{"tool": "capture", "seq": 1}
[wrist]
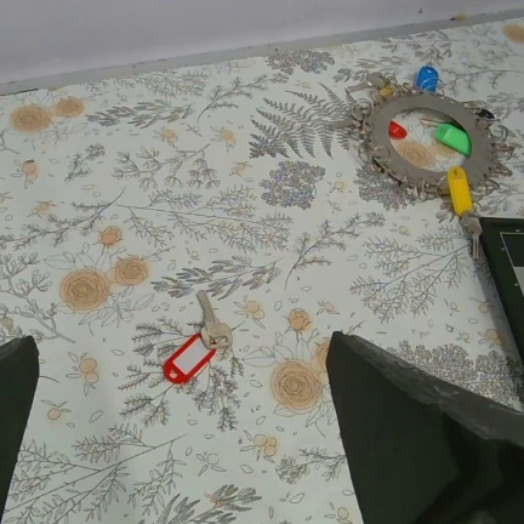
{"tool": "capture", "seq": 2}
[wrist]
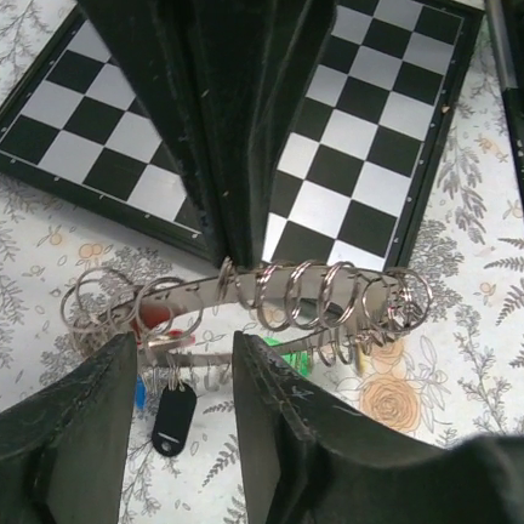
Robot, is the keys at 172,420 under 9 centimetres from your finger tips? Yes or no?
no

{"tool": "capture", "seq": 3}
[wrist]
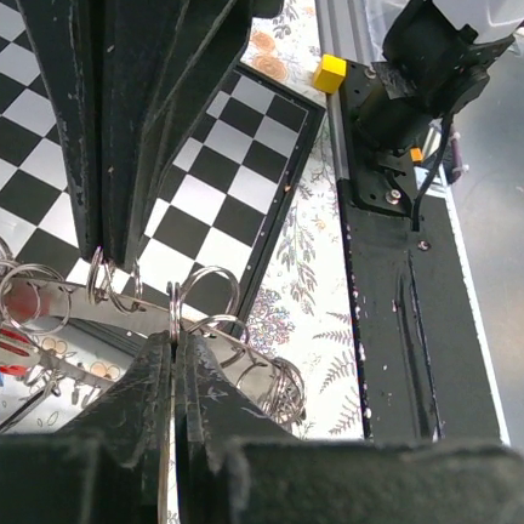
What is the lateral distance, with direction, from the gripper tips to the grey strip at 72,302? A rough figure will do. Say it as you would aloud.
left: four centimetres

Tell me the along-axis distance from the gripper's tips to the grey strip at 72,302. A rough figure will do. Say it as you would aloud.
two centimetres

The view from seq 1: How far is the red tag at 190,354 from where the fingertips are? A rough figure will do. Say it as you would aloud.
twenty-five centimetres

